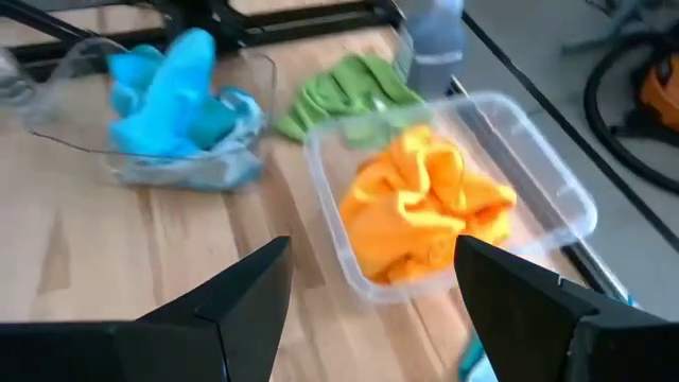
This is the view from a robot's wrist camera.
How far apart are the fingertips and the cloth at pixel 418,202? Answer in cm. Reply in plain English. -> The gap is 25.0 centimetres.
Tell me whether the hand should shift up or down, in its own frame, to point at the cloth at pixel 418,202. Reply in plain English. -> It's down.
